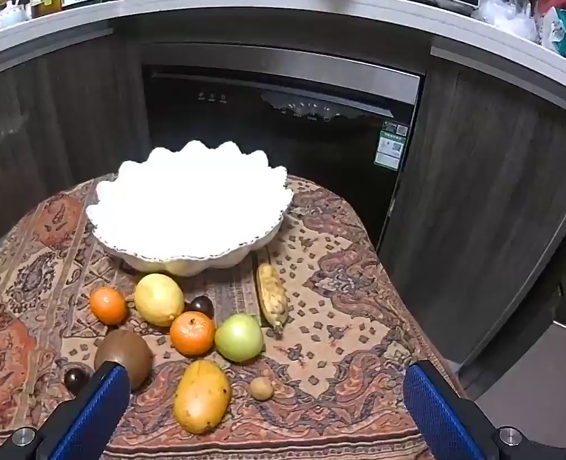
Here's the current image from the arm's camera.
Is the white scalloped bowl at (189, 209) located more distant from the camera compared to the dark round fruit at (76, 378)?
yes
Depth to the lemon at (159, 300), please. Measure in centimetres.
33.8 centimetres
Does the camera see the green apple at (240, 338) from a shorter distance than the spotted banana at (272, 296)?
yes
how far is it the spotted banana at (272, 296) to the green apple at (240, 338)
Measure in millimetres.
74 millimetres
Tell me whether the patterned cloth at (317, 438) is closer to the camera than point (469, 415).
no
